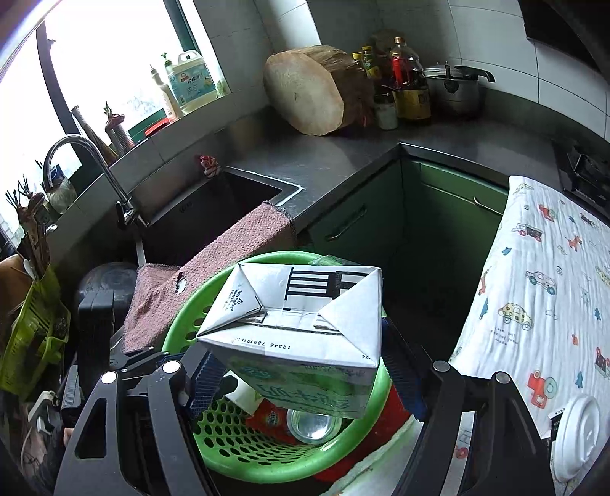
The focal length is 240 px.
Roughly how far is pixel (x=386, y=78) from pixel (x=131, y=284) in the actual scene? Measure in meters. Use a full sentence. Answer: The straight-line distance between pixel (x=386, y=78) and pixel (x=131, y=284) is 0.936 m.
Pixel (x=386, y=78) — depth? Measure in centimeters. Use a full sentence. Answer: From where the picture was taken, pixel (x=386, y=78) is about 54.2 cm away.
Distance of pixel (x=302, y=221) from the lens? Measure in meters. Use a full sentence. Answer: From the lens, pixel (x=302, y=221) is about 0.408 m away.
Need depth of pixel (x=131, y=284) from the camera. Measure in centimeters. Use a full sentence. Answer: The camera is separated from pixel (x=131, y=284) by 46.3 cm.
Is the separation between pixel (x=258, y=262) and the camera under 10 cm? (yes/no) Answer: no
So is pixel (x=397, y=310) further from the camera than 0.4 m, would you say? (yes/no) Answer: yes
